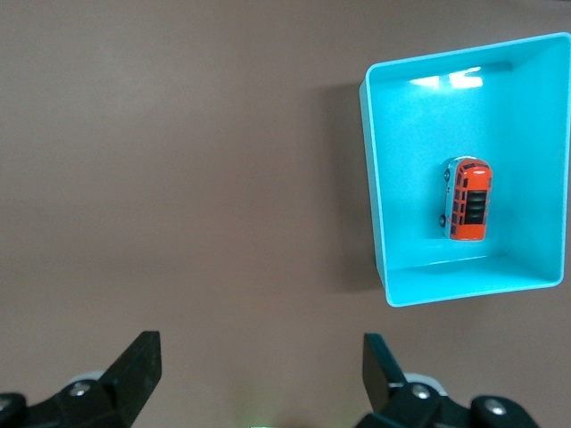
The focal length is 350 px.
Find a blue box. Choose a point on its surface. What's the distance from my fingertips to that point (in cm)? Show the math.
Where the fingertips would meet: pixel (264, 341), depth ≈ 16.4 cm
Blue box: pixel (491, 102), depth ≈ 50.8 cm
Forward = object depth - fingertip depth = 50.8 - 16.4 = 34.4 cm
Right of the fingertips ≈ 31.3 cm
Down from the fingertips ≈ -22.7 cm
Straight-line distance = sqrt(forward^2 + right^2 + down^2) = sqrt(34.4^2 + 31.3^2 + (-22.7)^2) = 51.8 cm
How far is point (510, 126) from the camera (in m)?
0.515
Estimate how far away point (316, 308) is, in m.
0.592
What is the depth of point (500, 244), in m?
0.560
